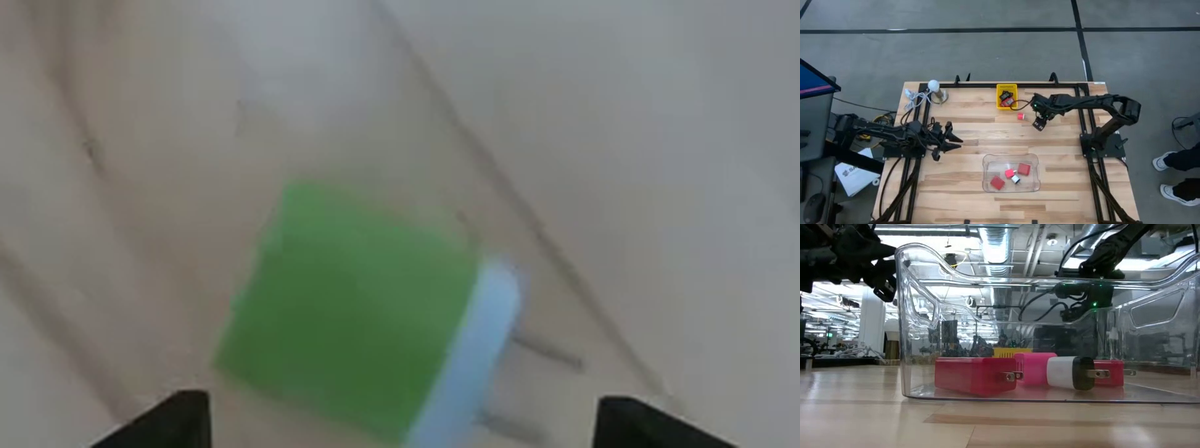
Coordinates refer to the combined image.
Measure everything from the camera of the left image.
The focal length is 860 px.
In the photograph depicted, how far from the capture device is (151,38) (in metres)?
0.130

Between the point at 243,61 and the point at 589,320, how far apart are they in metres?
0.070

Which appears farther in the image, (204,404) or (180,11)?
(180,11)

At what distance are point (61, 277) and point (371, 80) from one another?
57 millimetres

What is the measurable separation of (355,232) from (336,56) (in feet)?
0.091

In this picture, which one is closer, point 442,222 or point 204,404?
point 204,404

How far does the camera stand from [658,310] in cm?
14.5

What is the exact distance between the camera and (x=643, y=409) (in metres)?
0.103

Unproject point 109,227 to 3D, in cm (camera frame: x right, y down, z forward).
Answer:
(-4.5, 0.1, 13.0)

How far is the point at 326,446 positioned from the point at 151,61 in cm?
6.7

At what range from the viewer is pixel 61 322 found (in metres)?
0.129

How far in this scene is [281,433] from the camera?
13.6 cm

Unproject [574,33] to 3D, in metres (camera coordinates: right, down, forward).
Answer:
(0.027, -0.030, 0.140)

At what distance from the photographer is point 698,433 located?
95 mm

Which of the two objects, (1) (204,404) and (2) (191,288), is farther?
(2) (191,288)

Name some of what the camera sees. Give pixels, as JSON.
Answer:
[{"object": "small green plug block", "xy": [371, 348]}]

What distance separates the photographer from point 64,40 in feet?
0.419

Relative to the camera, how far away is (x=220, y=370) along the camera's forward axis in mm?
134
